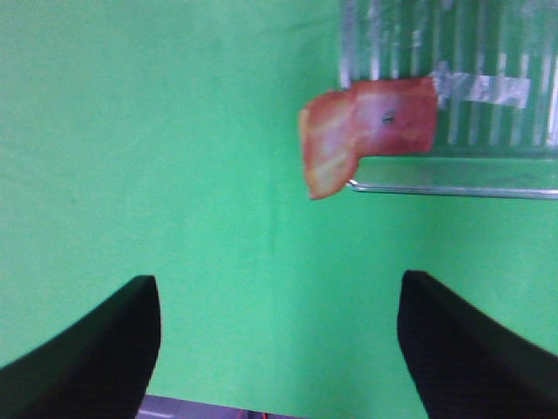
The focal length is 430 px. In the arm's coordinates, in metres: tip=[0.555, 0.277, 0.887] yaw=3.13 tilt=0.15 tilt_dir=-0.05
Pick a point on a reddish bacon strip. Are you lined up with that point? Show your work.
Reddish bacon strip: at (382, 117)
Going straight down, the gripper lands at: (312, 155)
Error right in the image ~ 0.039 m
Error up in the image ~ 0.026 m
Image right, in the arm's axes = (cos(yaw), sin(yaw)) = (cos(3.13), sin(3.13)) = (-1.000, 0.012)
Image up, in the arm's axes = (-sin(yaw), cos(yaw)) = (-0.012, -1.000)
Move = error right * image right + error up * image up = 0.039 * (-1.000, 0.012) + 0.026 * (-0.012, -1.000) = (-0.039, -0.026) m
Goal = tip + move = (0.555, 0.277) + (-0.039, -0.026) = (0.516, 0.251) m
Distance to move = sqrt((-0.039)**2 + (-0.026)**2) = 0.047 m
Lined up (within 0.02 m)? 0.047 >= 0.02, so no
